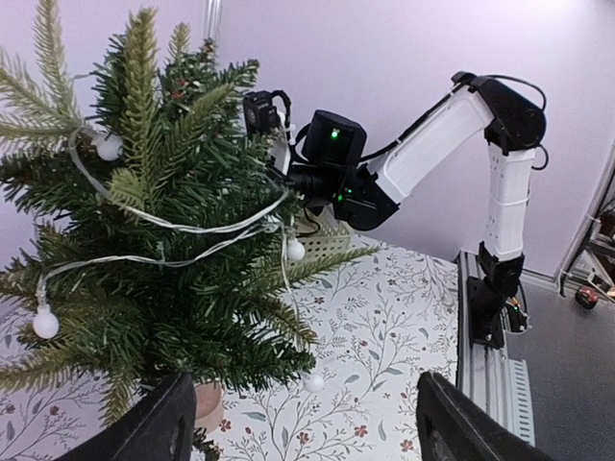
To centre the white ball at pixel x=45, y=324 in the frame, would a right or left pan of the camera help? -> left
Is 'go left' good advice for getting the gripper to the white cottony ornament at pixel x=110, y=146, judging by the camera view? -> yes
